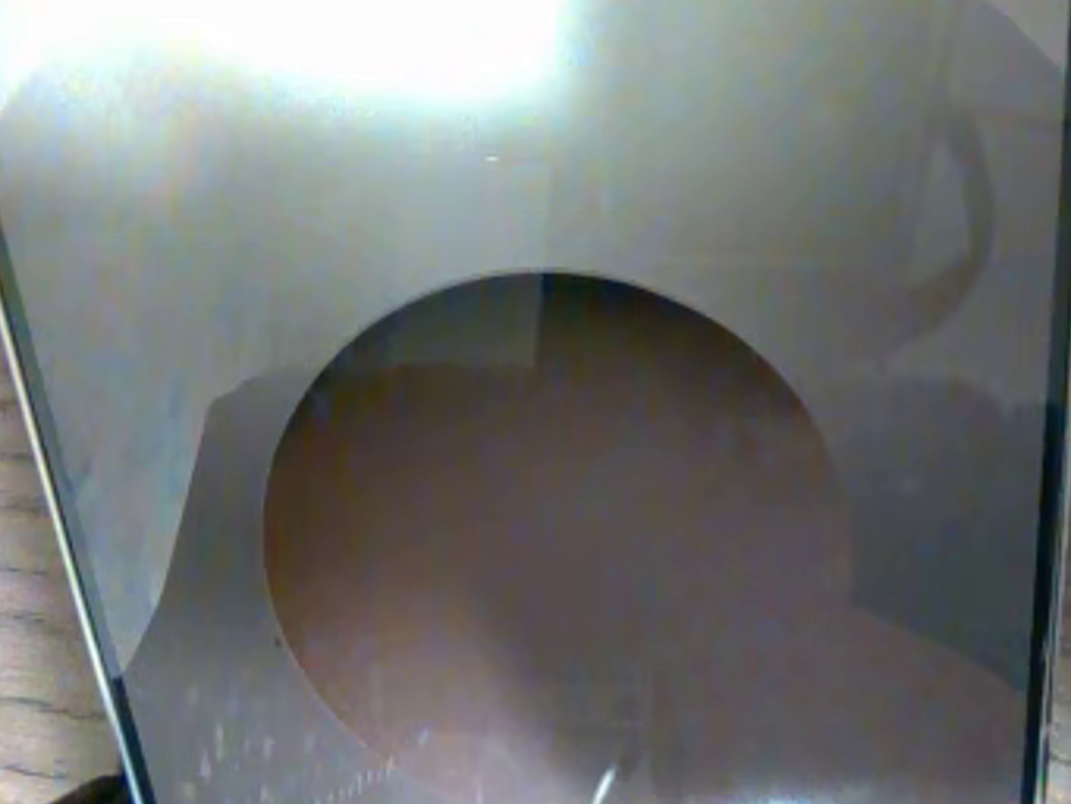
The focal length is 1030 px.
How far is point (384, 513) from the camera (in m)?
0.077
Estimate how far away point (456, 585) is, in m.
0.079
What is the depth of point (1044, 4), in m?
0.065
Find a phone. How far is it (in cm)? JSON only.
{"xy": [526, 224], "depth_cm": 6.9}
